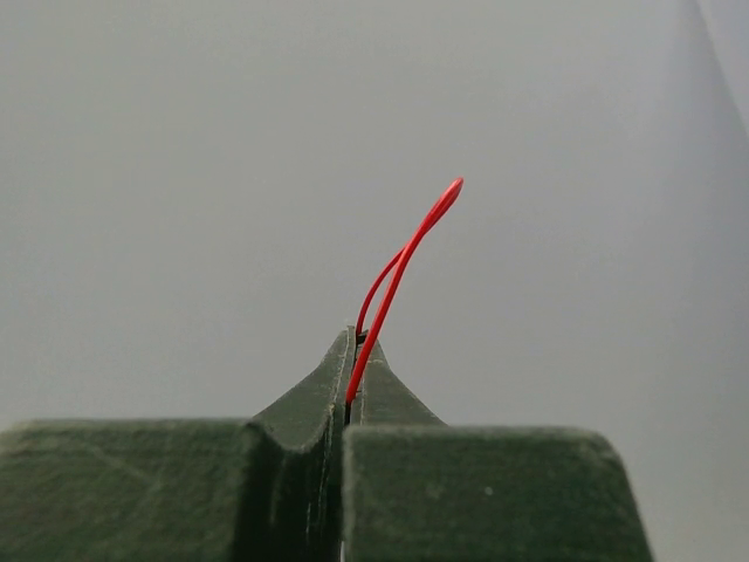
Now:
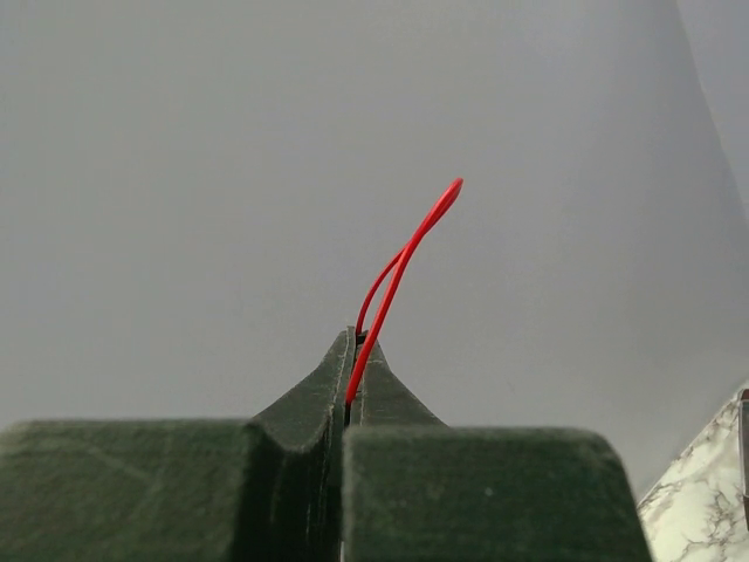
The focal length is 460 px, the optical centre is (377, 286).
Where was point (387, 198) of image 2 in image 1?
[457, 299]
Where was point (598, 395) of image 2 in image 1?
[668, 533]
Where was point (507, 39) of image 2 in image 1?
[581, 161]
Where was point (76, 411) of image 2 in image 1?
hidden
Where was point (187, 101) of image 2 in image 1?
[287, 195]
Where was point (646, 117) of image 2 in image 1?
[720, 242]
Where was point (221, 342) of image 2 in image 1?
hidden
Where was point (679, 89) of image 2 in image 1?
out of view
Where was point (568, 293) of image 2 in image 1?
[635, 413]
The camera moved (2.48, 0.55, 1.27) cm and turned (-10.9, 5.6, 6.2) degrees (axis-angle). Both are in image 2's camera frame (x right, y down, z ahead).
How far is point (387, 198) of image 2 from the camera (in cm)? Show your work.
In image 1: (457, 299)
Lens distortion: small
Without the rotation = (457, 299) rotated by (10.9, -5.6, -6.2) degrees = (408, 205)
Parallax in x = 408 − 387 = 21 px
Pixels from centre = 408 − 377 = 31 px
Depth = (focal length × move right − pixels from centre × move ahead) / parallax = (460 × 2.48 − 31 × 1.27) / 21 = (1140.8 − 39.37) / 21 = 1101.43 / 21 = 52.4 cm
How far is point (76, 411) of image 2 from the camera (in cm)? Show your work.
In image 1: hidden, so can't triangulate
Depth ≈ 42.2 cm
